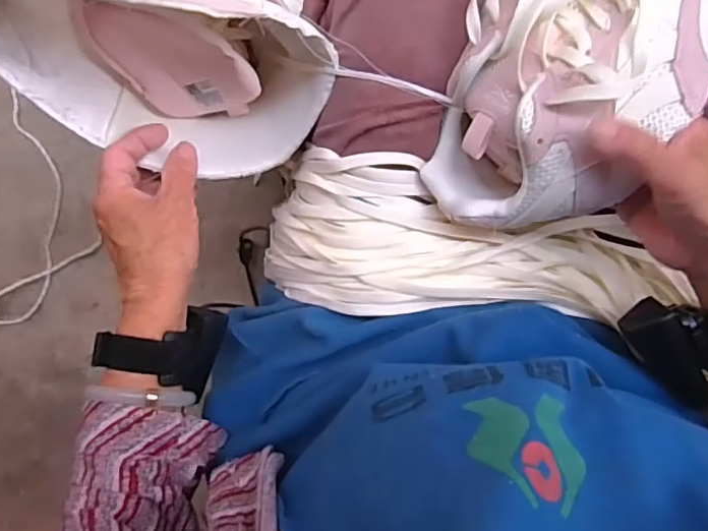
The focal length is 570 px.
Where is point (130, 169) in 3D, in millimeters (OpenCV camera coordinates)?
(-156, -67, 415)

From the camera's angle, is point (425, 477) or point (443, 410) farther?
point (443, 410)

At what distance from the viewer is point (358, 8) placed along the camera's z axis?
0.38 meters

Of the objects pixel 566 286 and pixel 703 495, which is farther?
pixel 566 286

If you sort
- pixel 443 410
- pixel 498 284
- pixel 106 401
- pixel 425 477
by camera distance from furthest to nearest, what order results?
pixel 498 284 → pixel 106 401 → pixel 443 410 → pixel 425 477

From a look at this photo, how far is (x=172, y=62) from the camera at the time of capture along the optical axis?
1.335ft

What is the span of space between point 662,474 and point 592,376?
0.06 m

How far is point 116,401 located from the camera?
1.180 feet

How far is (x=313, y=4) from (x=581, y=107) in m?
0.21

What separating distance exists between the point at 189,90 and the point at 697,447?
1.300 ft

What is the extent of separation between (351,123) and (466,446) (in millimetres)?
225

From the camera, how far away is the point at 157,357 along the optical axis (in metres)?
0.38

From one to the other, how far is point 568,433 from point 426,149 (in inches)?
8.14

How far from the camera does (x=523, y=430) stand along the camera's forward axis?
10.00 inches

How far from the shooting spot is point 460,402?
0.28 m

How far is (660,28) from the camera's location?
0.32 metres

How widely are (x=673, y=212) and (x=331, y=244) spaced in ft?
0.70

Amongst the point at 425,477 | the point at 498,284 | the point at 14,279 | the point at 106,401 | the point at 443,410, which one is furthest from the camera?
the point at 14,279

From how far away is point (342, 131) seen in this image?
0.39 m

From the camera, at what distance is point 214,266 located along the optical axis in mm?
838

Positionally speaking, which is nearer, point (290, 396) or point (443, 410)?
point (443, 410)

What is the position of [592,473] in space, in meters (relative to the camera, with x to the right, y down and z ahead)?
(0.111, 0.097, 0.260)

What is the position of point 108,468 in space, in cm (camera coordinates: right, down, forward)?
(-14.3, 11.9, 34.7)
